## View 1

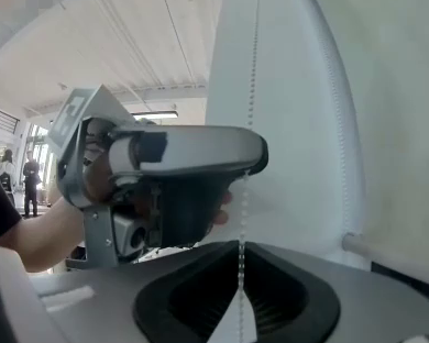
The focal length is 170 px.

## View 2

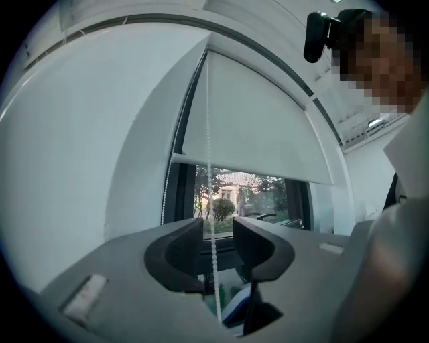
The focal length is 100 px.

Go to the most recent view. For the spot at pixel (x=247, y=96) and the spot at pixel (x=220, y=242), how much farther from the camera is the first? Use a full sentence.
Depth-wise, the spot at pixel (x=247, y=96) exceeds the spot at pixel (x=220, y=242) by 14.5 cm.
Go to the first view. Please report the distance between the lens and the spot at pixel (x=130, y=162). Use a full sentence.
From the lens, the spot at pixel (x=130, y=162) is about 10.1 cm away.
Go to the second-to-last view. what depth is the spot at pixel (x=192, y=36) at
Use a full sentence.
Along the camera's viewing axis, the spot at pixel (x=192, y=36) is 152.5 cm out.
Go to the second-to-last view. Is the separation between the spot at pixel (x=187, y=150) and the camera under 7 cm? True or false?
false
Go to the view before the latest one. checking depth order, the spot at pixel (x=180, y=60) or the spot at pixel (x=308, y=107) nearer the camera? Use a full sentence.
Comparing how far the spot at pixel (x=180, y=60) and the spot at pixel (x=308, y=107) are from the camera, the nearer is the spot at pixel (x=308, y=107).
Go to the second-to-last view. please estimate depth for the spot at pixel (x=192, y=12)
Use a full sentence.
The camera sees the spot at pixel (x=192, y=12) at a depth of 121.7 cm.
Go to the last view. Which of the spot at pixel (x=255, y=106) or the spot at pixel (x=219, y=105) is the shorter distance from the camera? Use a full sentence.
The nearer to the camera, of the spot at pixel (x=255, y=106) and the spot at pixel (x=219, y=105), is the spot at pixel (x=219, y=105).
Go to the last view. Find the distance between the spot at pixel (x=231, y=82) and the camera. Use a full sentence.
The z-distance from the camera to the spot at pixel (x=231, y=82) is 43.9 cm.
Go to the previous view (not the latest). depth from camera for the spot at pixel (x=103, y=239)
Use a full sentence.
From where the picture was taken, the spot at pixel (x=103, y=239) is about 11.2 cm away.
